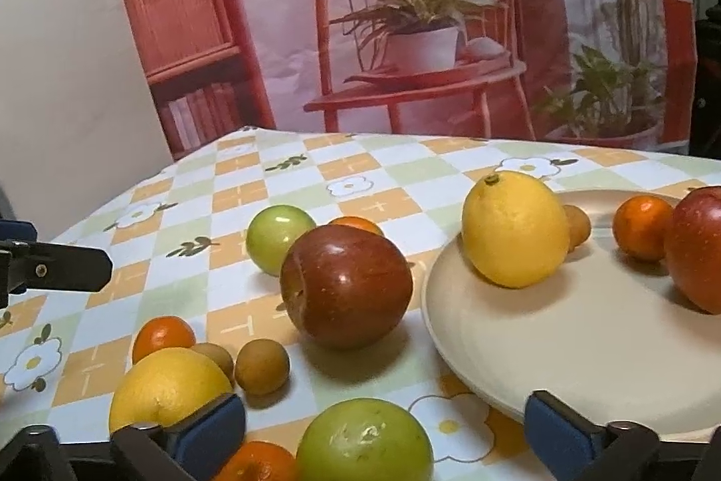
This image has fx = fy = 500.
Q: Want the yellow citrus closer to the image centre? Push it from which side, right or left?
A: Left.
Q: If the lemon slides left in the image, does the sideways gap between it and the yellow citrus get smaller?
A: Yes.
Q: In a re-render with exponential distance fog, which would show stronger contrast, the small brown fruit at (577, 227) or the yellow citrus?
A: The yellow citrus.
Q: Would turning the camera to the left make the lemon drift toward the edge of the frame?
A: Yes.
